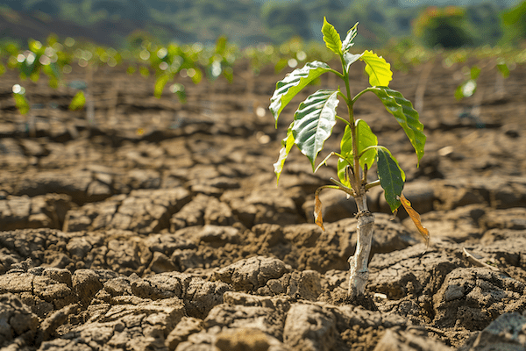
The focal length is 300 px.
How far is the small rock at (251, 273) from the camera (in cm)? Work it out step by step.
Edge pixels: (214, 275), (288, 270)
Real size ≈ 35.6 cm
Apparent size = √((288 − 214)² + (275 − 270)²) = 74 px
Depth = focal length × real size / apparent size = 300 × 35.6 / 74 = 144.3 cm
